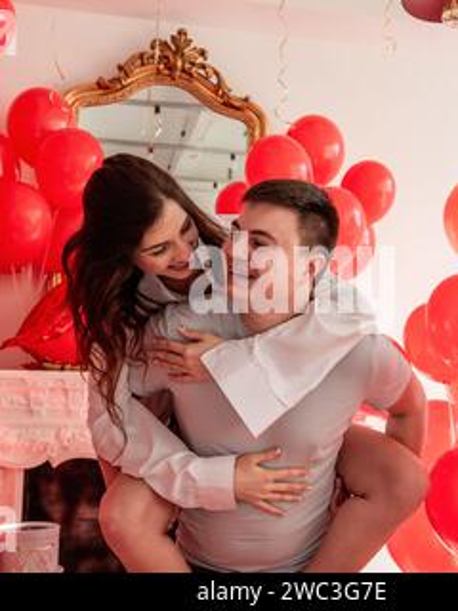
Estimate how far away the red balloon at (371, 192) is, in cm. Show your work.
Endpoints: (354, 163), (389, 210)
Actual size ≈ 22.2 cm
Size in pixels = √((389 − 354)² + (210 − 163)²) = 59 px
Focal length ≈ 790 px
Depth = focal length × actual size / size in pixels = 790 × 22.2 / 59 = 297.3 cm
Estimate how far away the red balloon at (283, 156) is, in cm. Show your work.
Endpoints: (245, 164), (312, 165)
Actual size ≈ 22.0 cm
Size in pixels = √((312 − 245)² + (165 − 164)²) = 67 px
Depth = focal length × actual size / size in pixels = 790 × 22.0 / 67 = 259.4 cm
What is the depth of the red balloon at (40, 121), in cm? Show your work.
Endpoints: (11, 146), (62, 96)
Actual size ≈ 26.0 cm
Size in pixels = √((62 − 11)² + (146 − 96)²) = 71 px
Depth = focal length × actual size / size in pixels = 790 × 26.0 / 71 = 289.3 cm
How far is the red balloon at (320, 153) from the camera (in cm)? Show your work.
Endpoints: (299, 117), (334, 179)
Actual size ≈ 26.4 cm
Size in pixels = √((334 − 299)² + (179 − 117)²) = 71 px
Depth = focal length × actual size / size in pixels = 790 × 26.4 / 71 = 293.7 cm
